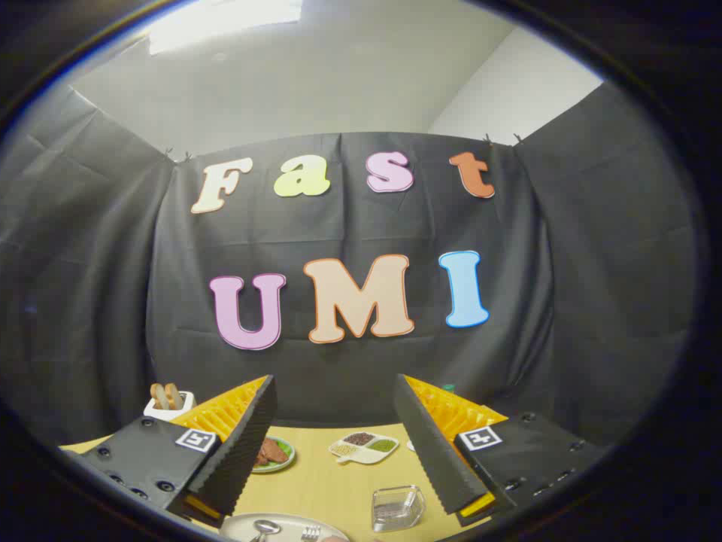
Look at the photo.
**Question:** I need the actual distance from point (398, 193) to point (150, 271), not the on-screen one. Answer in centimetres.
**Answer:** roughly 105.6 centimetres

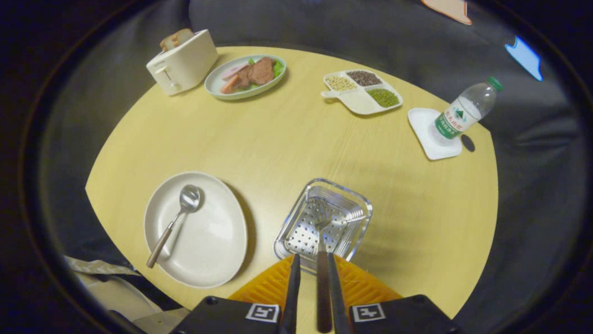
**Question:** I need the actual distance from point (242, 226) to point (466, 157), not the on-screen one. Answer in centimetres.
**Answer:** roughly 49.0 centimetres

